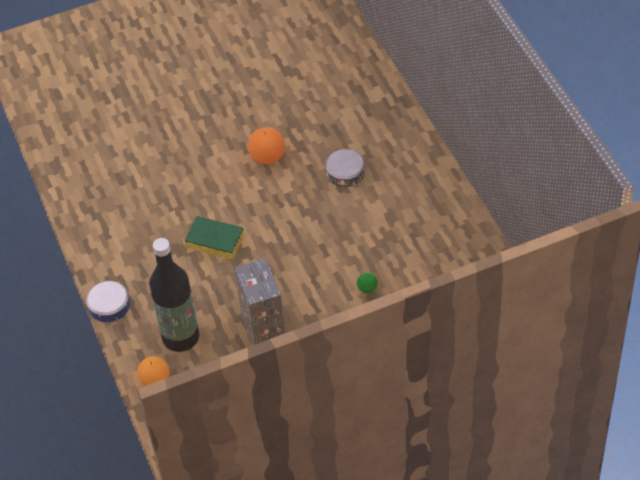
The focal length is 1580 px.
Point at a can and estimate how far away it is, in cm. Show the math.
Location: (345, 168)
Edge pixels: (326, 168), (364, 168)
Size in pixels = 364 − 326 = 38 px
Real size ≈ 8.1 cm
Distance from the camera = focal length × real size / size in pixels = 1580 × 8.1 / 38 = 336.8 cm
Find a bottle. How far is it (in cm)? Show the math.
Location: (173, 301)
Edge pixels: (153, 298), (190, 290)
Size in pixels = √((190 − 153)² + (298 − 290)²) = 38 px
Real size ≈ 7.2 cm
Distance from the camera = focal length × real size / size in pixels = 1580 × 7.2 / 38 = 299.4 cm
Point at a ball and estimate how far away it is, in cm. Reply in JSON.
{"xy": [367, 282], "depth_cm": 317.6}
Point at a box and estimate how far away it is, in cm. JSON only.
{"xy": [259, 301], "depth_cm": 300.9}
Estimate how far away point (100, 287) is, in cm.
320.9
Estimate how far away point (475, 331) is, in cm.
266.6
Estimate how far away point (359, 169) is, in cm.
336.6
